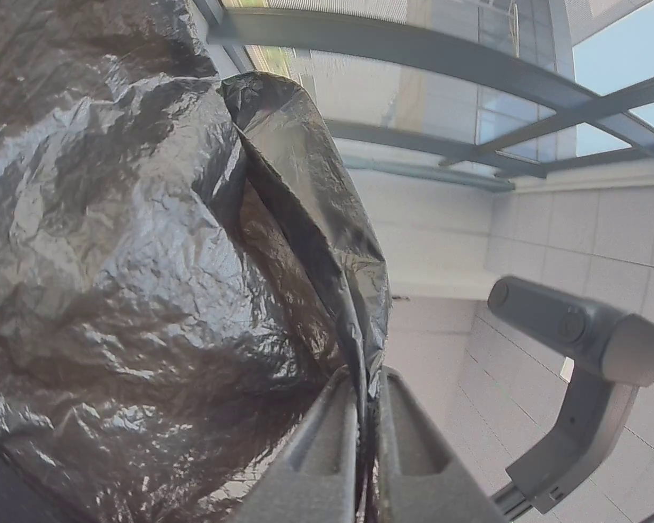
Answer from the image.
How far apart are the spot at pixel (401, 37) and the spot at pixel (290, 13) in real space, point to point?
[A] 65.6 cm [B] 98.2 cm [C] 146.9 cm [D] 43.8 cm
D
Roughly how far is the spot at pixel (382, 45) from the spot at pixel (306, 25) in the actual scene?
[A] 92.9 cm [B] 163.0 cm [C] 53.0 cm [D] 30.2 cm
D
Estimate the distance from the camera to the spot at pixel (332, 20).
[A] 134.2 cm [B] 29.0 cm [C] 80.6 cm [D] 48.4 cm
C
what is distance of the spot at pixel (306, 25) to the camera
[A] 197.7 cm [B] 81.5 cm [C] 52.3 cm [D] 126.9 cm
B
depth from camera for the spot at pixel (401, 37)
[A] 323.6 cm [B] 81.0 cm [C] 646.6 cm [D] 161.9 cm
B
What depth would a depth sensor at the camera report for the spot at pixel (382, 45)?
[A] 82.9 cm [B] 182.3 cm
A
